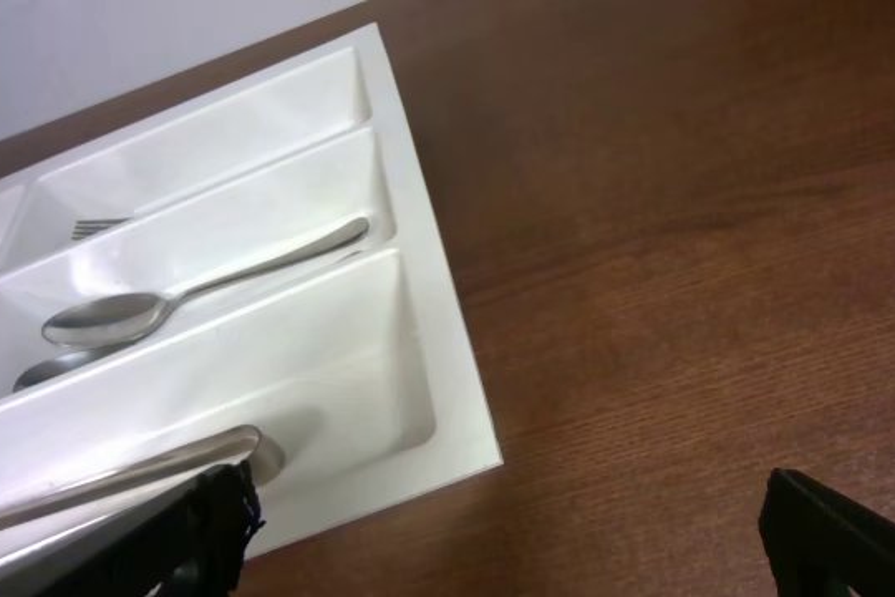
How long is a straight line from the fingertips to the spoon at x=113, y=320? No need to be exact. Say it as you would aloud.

three hundred nine millimetres

